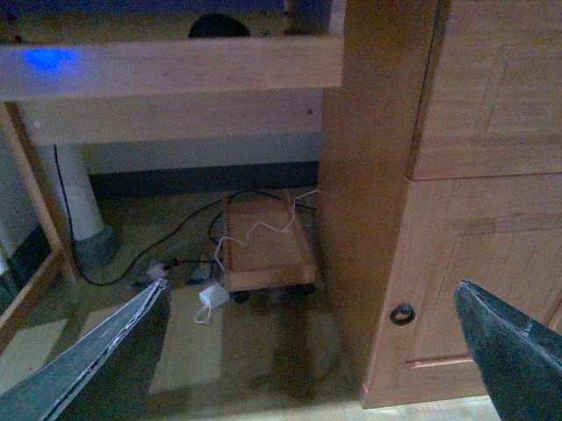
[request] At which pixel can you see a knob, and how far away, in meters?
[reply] 403,315, 0.56 m
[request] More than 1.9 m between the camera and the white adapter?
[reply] no
